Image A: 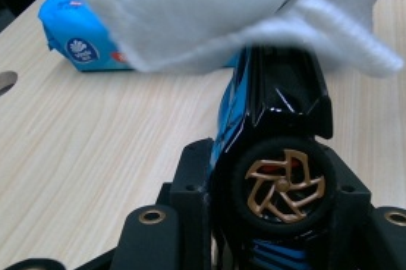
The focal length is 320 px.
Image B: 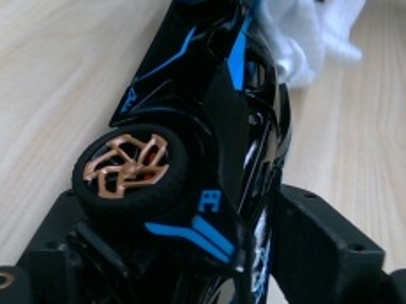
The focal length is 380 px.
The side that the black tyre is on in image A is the right.
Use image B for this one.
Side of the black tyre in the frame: left.
